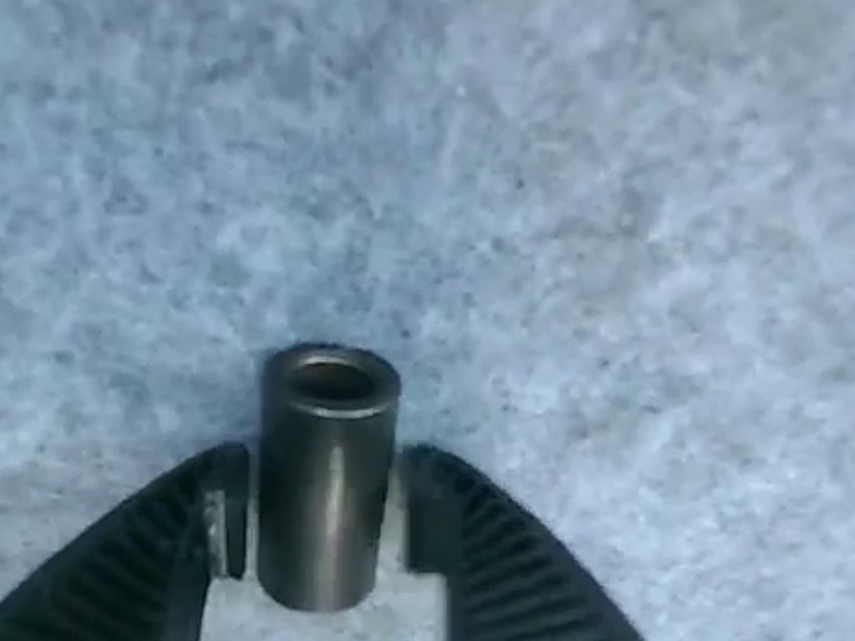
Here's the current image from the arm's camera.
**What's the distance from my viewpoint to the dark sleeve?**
10.5 centimetres

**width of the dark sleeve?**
1.8 centimetres

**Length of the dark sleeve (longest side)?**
3.8 centimetres

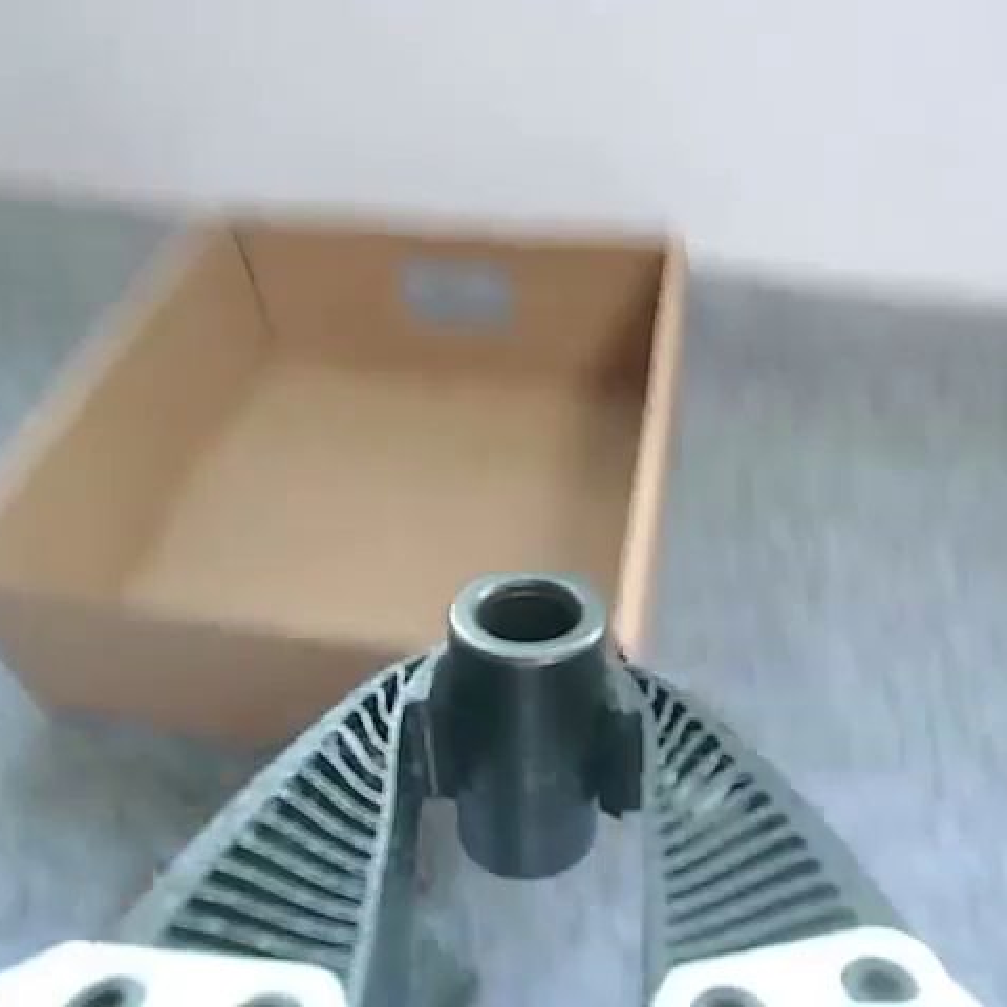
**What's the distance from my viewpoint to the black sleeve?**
10.4 centimetres

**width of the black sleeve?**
2.3 centimetres

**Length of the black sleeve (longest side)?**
3.9 centimetres

